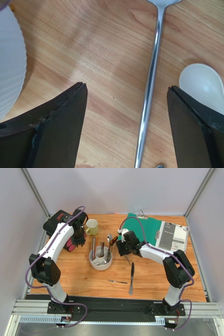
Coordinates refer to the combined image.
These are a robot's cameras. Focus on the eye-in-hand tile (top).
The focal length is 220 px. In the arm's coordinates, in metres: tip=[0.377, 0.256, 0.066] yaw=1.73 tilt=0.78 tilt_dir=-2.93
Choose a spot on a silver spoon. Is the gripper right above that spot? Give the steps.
Silver spoon: at (152, 79)
Going straight down, the gripper lands at: (130, 76)
Error right in the picture ~ 0.020 m
Error up in the picture ~ -0.002 m
Picture right, in the arm's axes = (cos(yaw), sin(yaw)) = (cos(1.73), sin(1.73)) = (-0.159, 0.987)
Picture up, in the arm's axes = (-sin(yaw), cos(yaw)) = (-0.987, -0.159)
Move = error right * picture right + error up * picture up = 0.020 * (-0.159, 0.987) + (-0.002) * (-0.987, -0.159) = (-0.001, 0.020) m
Target = tip + move = (0.377, 0.256) + (-0.001, 0.020) = (0.376, 0.276) m
Length of the move = sqrt((-0.001)**2 + 0.020**2) = 0.02002 m
Lined up (within 0.02 m)? 0.02002 >= 0.02, so no
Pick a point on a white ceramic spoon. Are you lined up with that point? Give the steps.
White ceramic spoon: at (206, 88)
Going straight down, the gripper lands at: (130, 76)
Error right in the picture ~ 0.065 m
Error up in the picture ~ -0.008 m
Picture right, in the arm's axes = (cos(yaw), sin(yaw)) = (cos(1.73), sin(1.73)) = (-0.159, 0.987)
Picture up, in the arm's axes = (-sin(yaw), cos(yaw)) = (-0.987, -0.159)
Move = error right * picture right + error up * picture up = 0.065 * (-0.159, 0.987) + (-0.008) * (-0.987, -0.159) = (-0.002, 0.065) m
Target = tip + move = (0.377, 0.256) + (-0.002, 0.065) = (0.375, 0.321) m
Length of the move = sqrt((-0.002)**2 + 0.065**2) = 0.065 m
Lined up (within 0.02 m)? 0.065 >= 0.02, so no
